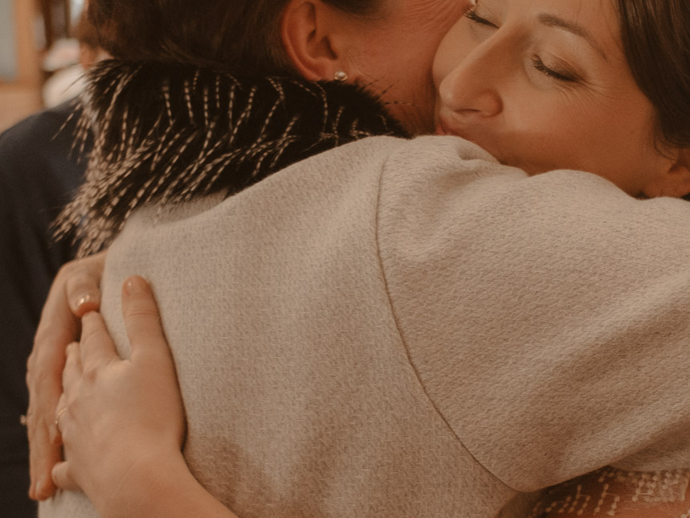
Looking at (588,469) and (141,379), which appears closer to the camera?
(588,469)

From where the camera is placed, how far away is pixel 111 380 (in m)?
0.83

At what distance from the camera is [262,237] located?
0.75 metres

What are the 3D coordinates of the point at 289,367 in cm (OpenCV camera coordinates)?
(-4, 7, 72)

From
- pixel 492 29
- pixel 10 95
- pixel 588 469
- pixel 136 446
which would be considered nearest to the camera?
pixel 588 469

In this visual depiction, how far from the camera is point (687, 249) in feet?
2.18

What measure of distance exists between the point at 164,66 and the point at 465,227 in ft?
1.16

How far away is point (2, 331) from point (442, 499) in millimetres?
1118

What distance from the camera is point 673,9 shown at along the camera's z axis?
0.85 meters

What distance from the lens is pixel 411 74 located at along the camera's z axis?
39.9 inches

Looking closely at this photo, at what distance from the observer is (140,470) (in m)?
0.77

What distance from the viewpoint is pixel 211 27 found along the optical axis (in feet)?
2.96

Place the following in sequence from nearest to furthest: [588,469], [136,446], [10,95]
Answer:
[588,469] → [136,446] → [10,95]

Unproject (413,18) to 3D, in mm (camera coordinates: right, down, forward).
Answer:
(64, -221, 998)

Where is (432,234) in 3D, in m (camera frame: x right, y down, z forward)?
(0.06, -0.02, 0.68)

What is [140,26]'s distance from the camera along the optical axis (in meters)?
0.92

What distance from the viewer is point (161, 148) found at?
0.86 meters

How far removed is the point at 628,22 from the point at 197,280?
396mm

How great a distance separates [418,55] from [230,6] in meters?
0.20

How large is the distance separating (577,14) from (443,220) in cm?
29

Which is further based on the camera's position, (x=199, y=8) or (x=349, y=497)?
(x=199, y=8)

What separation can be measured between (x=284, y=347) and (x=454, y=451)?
131 millimetres

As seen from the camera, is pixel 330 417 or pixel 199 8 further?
pixel 199 8
